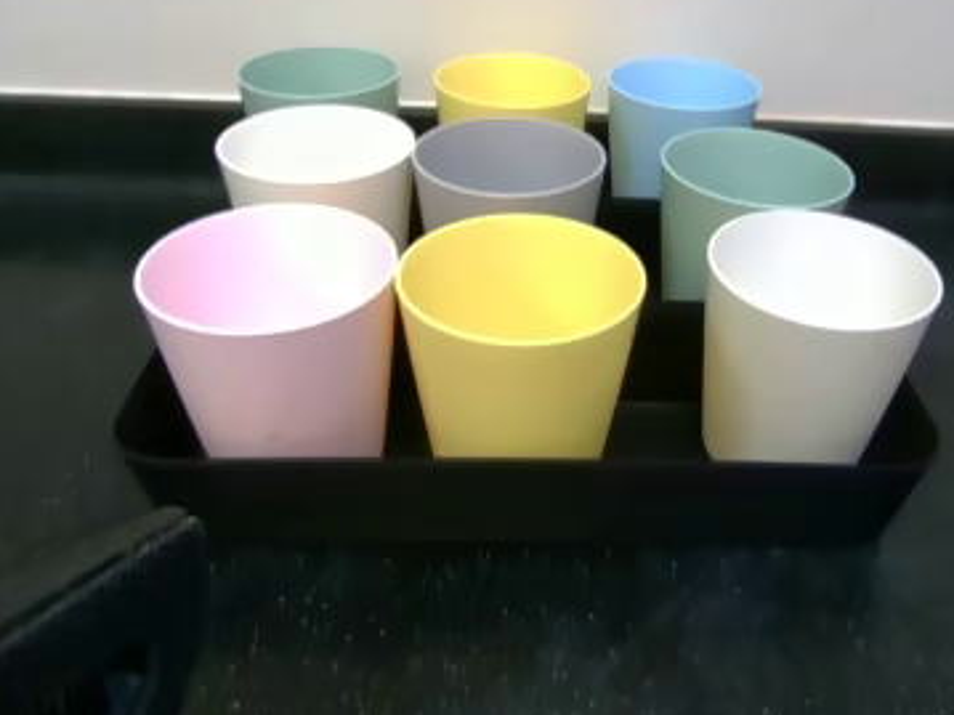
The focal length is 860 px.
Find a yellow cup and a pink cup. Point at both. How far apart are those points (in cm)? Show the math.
Yellow cup: at (519, 283), depth: about 29.2 cm
Pink cup: at (264, 283), depth: about 28.1 cm
Difference across the image: about 8.3 cm
Depth difference = 29.2 - 28.1 = 1.1 cm
Distance = sqrt(difference across the image^2 + depth difference^2) = sqrt(8.3^2 + 1.1^2) = 8.4 cm
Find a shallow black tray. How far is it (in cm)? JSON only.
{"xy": [649, 495], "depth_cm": 26.9}
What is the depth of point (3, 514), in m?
0.283
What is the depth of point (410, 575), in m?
0.272
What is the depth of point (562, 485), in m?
0.264
